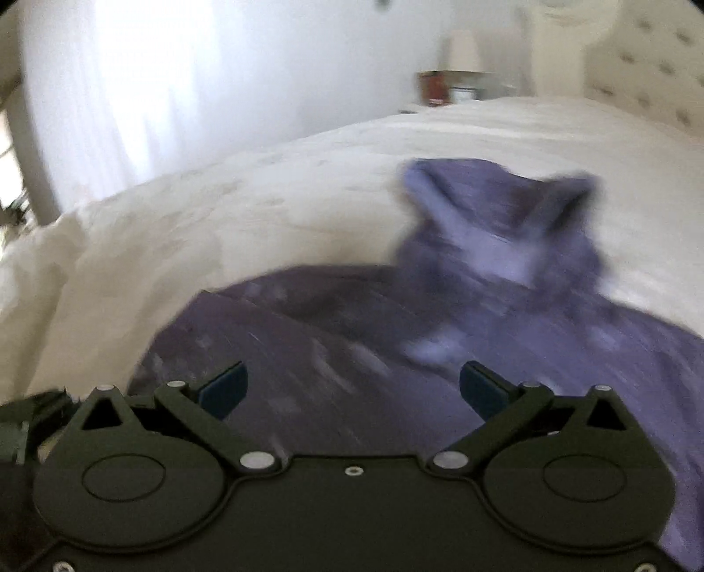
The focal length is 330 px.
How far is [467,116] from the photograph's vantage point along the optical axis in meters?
0.650

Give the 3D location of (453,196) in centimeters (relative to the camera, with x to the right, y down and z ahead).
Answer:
(9.0, -9.3, 29.5)

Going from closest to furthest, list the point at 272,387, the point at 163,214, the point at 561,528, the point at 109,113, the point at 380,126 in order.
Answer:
the point at 561,528
the point at 272,387
the point at 163,214
the point at 380,126
the point at 109,113

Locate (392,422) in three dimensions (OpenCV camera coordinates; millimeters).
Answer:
(18, 71, 170)

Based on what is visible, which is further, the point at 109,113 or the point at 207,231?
the point at 109,113

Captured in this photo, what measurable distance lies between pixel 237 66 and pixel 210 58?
0.380ft

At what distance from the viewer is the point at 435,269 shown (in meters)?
0.255

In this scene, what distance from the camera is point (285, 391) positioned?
186 mm

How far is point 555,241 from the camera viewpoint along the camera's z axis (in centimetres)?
24.4

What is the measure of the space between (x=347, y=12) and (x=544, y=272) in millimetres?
1382

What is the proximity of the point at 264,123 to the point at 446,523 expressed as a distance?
4.542 feet

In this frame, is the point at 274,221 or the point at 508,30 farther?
the point at 508,30

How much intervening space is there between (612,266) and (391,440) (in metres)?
0.256

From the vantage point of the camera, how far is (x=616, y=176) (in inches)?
15.00

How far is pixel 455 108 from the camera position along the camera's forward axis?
0.717 meters

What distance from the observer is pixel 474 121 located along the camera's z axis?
2.028 ft

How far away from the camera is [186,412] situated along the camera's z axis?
7.1 centimetres

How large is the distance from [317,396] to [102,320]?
25.3 centimetres

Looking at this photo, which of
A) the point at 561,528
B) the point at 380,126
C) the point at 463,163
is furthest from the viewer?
the point at 380,126

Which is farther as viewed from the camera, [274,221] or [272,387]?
[274,221]

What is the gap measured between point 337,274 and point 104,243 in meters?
0.391

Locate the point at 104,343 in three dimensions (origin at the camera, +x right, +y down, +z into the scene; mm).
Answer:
(-235, 46, 232)

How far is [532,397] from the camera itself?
0.077 meters
